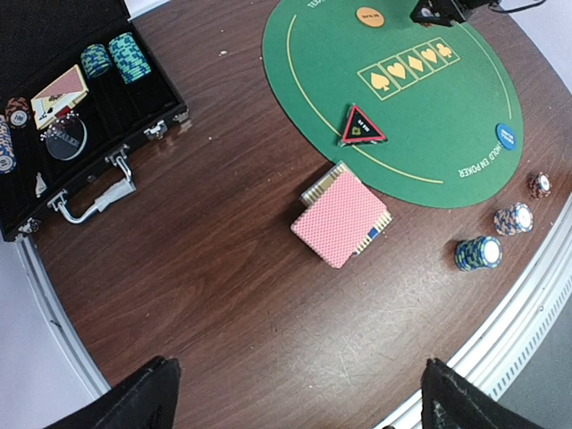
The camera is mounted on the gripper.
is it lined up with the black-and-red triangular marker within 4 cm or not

Nope.

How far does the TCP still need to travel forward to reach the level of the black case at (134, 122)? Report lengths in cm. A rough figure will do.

28 cm.

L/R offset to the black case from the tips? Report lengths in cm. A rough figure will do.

Left 20 cm.

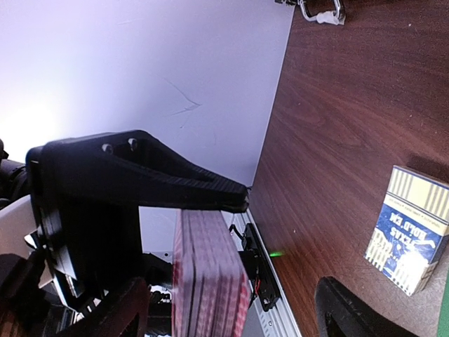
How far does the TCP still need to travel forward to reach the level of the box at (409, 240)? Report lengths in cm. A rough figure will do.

5 cm.

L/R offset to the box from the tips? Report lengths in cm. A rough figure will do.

Right 14 cm.

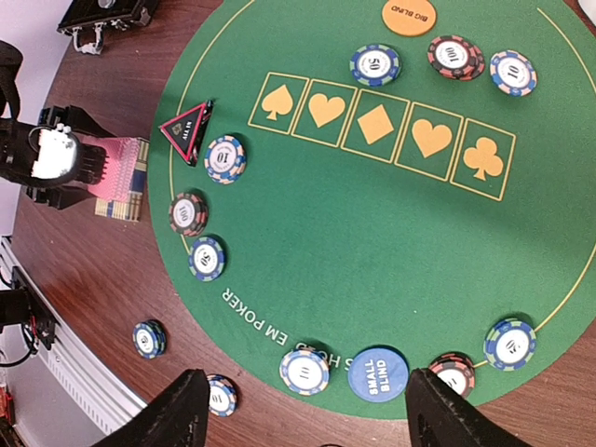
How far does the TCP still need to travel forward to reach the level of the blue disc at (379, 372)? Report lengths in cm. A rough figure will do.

10 cm.

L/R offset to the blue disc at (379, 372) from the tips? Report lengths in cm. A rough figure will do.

Right 6 cm.

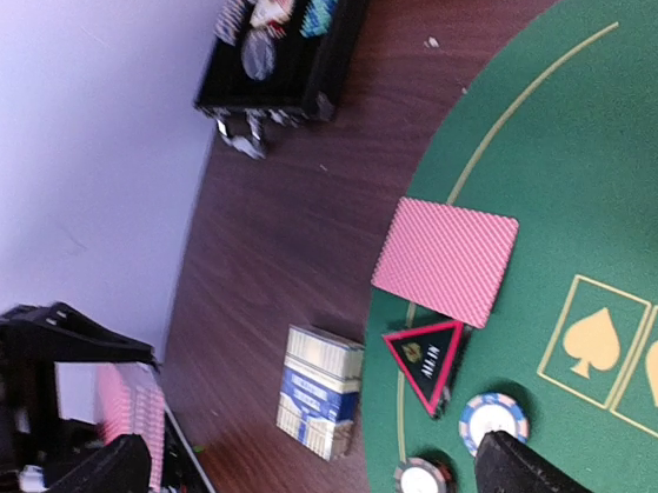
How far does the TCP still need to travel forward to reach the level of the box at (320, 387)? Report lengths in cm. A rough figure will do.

16 cm.

